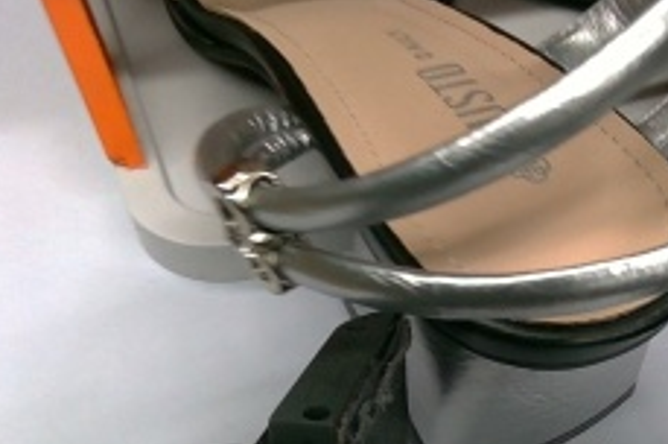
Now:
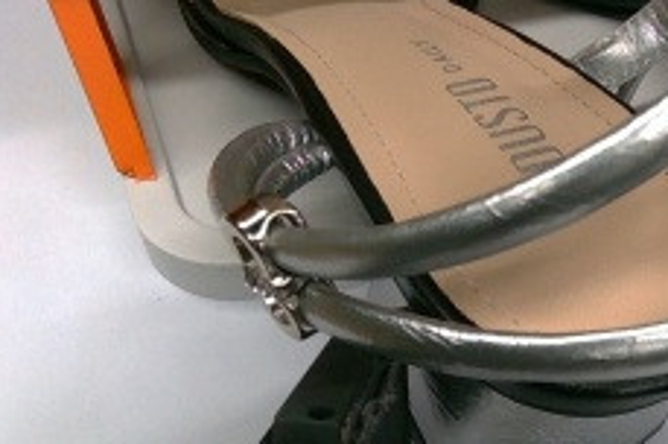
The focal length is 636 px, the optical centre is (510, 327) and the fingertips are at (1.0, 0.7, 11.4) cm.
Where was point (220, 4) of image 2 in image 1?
[204, 1]
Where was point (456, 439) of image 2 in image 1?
[437, 407]
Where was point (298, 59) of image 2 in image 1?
[279, 50]
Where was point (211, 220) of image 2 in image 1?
[201, 203]
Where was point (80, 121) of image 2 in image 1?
[71, 115]
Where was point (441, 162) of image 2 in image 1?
[412, 139]
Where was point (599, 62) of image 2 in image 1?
[564, 49]
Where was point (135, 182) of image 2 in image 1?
[127, 170]
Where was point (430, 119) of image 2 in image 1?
[402, 102]
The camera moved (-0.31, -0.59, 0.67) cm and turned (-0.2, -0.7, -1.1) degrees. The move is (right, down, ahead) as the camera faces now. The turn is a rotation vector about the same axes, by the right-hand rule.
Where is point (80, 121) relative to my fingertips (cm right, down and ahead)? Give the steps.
Match in image 1: (71, 115)
Lens distortion: small
Without the rotation = (71, 115) rotated by (0.2, 0.7, 1.1) degrees = (86, 106)
Shift in y = 106 - 121 = -15 px
Pixels from centre = 106 - 327 = -221 px
Depth = (focal length × move down - pixels from centre × move ahead) / shift = (636 × (-0.59) - (-221) × 0.67) / (-15) = (-375.24 - (-148.07)) / (-15) = -227.17 / (-15) = 15.1 cm
Right of the camera ≈ -10.4 cm
Down from the camera ≈ -5.0 cm
From the fingertips = (right, down, depth) - fingertips = (-10.4, -5.0, 15.1) - (1.0, 0.7, 11.4) = (-11.4, -5.7, 3.7) cm
Between the fingers? no
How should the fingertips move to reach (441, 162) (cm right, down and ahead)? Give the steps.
Match in image 1: (412, 139)
Lens distortion: small
Without the rotation = (412, 139) rotated by (0.2, 0.7, 1.1) degrees = (423, 135)
Shift in y = 135 - 162 = -27 px
Pixels from centre = 135 - 327 = -192 px
Depth = (focal length × move down - pixels from centre × move ahead) / shift = (636 × (-0.59) - (-192) × 0.67) / (-27) = (-375.24 - (-128.64)) / (-27) = -246.6 / (-27) = 9.1 cm
Right of the camera = (x - centre x) × depth / focal length = (441 - 510) × 9.1 / 636 = -1.0 cm
Down from the camera = (y - centre y) × depth / focal length = (162 - 327) × 9.1 / 636 = -2.4 cm
From the fingertips = (right, down, depth) - fingertips = (-1.0, -2.4, 9.1) - (1.0, 0.7, 11.4) = (-2.0, -3.1, -2.3) cm
Between the fingers? no
